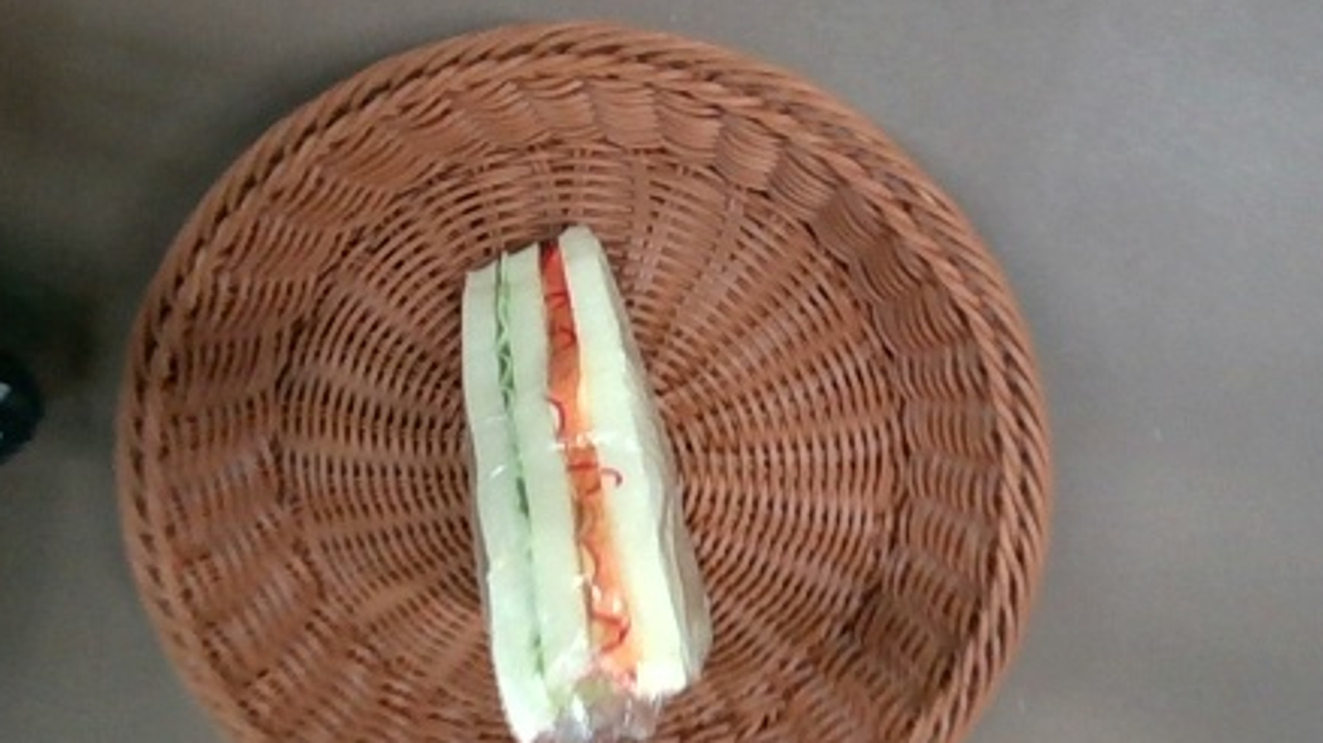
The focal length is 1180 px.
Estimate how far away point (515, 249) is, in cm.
39.1
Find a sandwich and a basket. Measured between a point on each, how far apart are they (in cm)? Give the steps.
Sandwich: pixel (581, 499), depth: about 32.2 cm
Basket: pixel (856, 382), depth: about 39.9 cm
Offset across the image: about 9.4 cm
Depth offset = 39.9 - 32.2 = 7.7 cm
Total distance = sqrt(offset across the image^2 + depth offset^2) = sqrt(9.4^2 + 7.7^2) = 12.2 cm
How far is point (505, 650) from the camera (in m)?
0.308
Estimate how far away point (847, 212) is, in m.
0.366
